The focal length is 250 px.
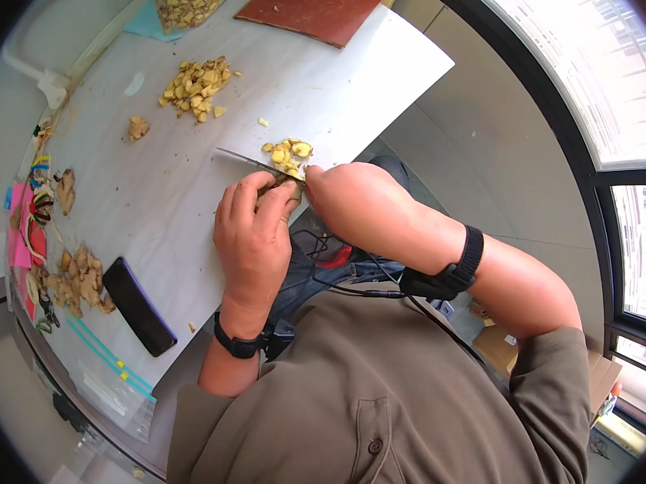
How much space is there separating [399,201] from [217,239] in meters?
0.197

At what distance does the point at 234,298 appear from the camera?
10.75 inches

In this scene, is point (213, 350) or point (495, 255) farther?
point (213, 350)

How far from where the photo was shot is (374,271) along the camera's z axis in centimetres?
54.9

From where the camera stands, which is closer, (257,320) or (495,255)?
(495,255)

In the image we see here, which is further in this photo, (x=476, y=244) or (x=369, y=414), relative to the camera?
(x=476, y=244)

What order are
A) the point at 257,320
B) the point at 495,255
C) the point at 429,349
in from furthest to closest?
the point at 257,320, the point at 429,349, the point at 495,255

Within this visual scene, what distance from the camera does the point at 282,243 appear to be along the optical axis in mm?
277

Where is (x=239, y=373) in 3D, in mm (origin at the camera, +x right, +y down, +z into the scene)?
(-120, 186, 302)

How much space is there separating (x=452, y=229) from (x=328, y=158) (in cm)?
18.1

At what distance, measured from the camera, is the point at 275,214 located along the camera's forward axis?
242mm

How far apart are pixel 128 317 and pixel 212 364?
2.585 feet

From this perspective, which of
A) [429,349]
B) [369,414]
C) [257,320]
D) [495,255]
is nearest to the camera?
[369,414]

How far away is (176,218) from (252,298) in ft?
0.521

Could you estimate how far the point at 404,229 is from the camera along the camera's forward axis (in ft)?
0.717

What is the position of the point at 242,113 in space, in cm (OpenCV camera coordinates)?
(-11.2, -17.5, 29.5)

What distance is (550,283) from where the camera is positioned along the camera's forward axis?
176 mm

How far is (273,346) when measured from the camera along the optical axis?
0.323m

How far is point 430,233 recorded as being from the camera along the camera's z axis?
213mm

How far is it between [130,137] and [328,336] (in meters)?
0.406

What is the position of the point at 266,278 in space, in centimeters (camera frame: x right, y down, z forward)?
(-6.0, 3.8, 25.4)

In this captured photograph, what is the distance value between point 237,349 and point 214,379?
7.8cm

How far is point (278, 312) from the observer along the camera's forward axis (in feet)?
1.686
